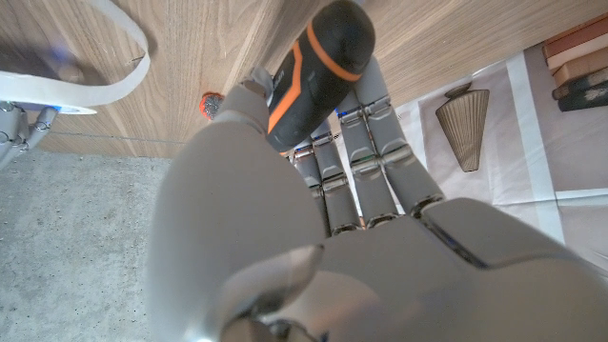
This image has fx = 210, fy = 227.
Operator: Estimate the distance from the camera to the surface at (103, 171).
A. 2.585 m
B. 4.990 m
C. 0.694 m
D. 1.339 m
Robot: C.
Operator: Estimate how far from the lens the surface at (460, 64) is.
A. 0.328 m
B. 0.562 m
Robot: A.
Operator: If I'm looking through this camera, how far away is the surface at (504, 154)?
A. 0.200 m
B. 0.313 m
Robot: B.
